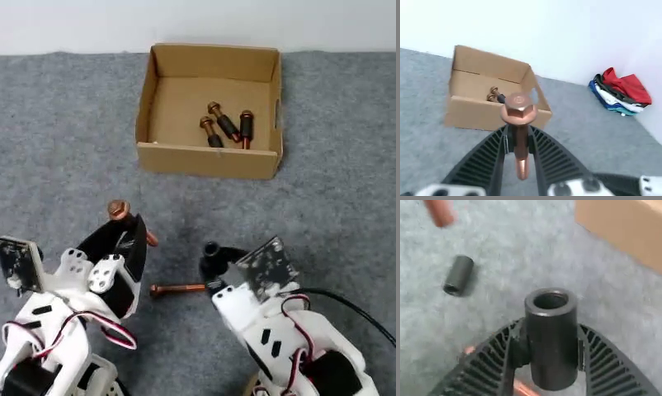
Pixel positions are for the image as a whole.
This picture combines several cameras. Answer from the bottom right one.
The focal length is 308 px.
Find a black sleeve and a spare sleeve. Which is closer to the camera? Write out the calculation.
Black sleeve: at (550, 318), depth ≈ 11.1 cm
Spare sleeve: at (458, 275), depth ≈ 26.6 cm
Compare the depths: 11.1 < 26.6
Answer: black sleeve
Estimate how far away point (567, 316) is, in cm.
11.4
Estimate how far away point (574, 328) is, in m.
0.12
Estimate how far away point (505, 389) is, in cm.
9.5
